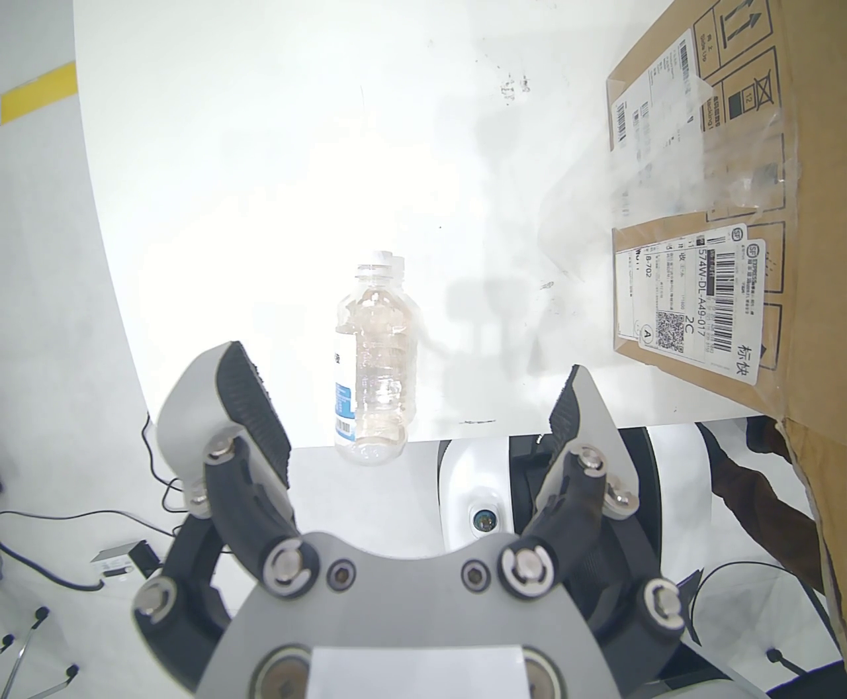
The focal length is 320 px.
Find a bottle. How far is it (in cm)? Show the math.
Pixel: (374, 335)
Opposite edges: (335, 357), (409, 357)
Span in the image = 409 - 335 = 74 px
Real span ≈ 6.6 cm
Distance = focal length * real span / span in the image = 320 * 6.6 / 74 = 28.5 cm
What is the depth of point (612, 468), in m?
0.087
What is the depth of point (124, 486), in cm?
111.6
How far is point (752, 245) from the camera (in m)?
0.144
